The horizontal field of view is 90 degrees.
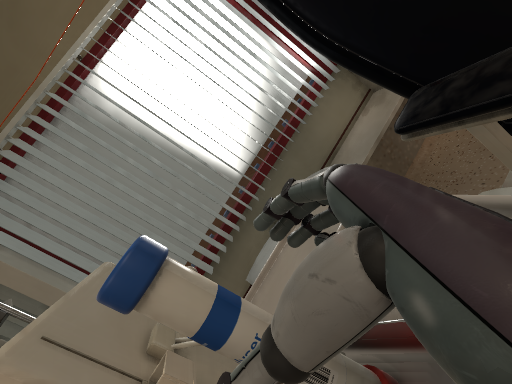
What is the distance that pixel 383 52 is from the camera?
686 millimetres

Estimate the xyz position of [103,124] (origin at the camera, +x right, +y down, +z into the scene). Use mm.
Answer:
(-961, -425, 1606)

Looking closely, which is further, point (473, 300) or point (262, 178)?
point (262, 178)

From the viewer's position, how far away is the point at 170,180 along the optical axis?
170.6 centimetres

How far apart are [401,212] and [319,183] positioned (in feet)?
0.21

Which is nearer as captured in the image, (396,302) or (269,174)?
(396,302)

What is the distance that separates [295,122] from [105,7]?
132.9cm

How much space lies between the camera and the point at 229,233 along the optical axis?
173.1 centimetres

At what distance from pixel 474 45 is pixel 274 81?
4.432ft

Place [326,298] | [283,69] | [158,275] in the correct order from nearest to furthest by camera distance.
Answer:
[326,298] < [158,275] < [283,69]

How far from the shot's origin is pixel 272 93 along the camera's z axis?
6.162 feet

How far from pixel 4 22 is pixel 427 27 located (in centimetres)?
211.3

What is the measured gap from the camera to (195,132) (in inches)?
68.66

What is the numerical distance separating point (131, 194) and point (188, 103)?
0.71 meters

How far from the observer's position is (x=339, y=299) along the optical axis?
0.08 m

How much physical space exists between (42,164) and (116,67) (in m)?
0.75

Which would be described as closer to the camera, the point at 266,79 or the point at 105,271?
the point at 105,271

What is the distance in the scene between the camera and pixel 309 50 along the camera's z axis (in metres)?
1.86

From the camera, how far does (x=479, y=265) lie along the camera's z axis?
5.2cm

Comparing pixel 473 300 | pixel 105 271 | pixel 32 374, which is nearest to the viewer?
pixel 473 300

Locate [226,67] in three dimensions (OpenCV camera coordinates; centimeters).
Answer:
(-20.8, -87.6, 179.4)

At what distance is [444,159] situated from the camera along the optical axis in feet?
5.01

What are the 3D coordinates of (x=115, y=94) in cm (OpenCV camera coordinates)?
(-89.4, -62.0, 162.2)
